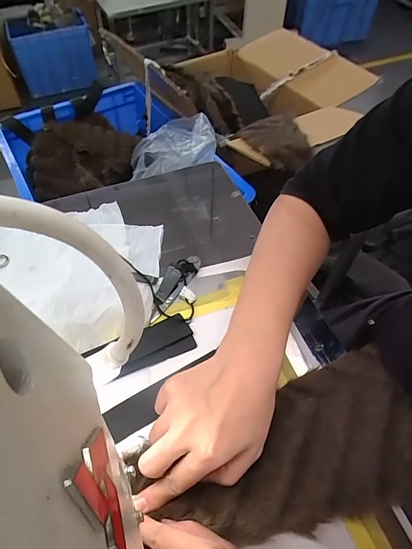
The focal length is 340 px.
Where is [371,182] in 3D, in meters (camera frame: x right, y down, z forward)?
(0.138, -0.076, 0.311)

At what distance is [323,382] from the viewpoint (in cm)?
30.3

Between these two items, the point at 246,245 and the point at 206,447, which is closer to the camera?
the point at 206,447

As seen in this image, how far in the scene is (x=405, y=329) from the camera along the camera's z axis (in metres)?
0.441

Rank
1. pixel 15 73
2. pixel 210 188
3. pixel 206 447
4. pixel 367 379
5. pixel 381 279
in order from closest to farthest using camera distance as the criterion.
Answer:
pixel 206 447
pixel 367 379
pixel 210 188
pixel 381 279
pixel 15 73

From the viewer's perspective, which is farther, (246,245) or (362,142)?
(246,245)

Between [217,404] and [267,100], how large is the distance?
34.92 inches

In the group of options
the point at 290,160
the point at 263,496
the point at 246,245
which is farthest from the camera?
the point at 290,160

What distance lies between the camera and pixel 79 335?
1.053 feet

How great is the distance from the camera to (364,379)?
305 millimetres

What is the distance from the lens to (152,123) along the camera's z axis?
31.99 inches

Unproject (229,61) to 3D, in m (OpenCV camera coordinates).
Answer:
(0.059, -0.575, 1.006)

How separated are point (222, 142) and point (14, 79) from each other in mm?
2175

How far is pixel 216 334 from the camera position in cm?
34.6

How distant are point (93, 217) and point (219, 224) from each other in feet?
0.568

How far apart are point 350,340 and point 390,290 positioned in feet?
2.675

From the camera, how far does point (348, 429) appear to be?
0.898 feet

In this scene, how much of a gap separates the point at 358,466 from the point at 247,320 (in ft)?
0.459

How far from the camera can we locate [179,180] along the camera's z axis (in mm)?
507

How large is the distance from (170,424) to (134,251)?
229 mm

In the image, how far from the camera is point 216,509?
0.238 metres

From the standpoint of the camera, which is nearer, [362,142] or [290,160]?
[362,142]

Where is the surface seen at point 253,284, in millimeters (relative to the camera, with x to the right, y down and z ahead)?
(42, 11, 310)
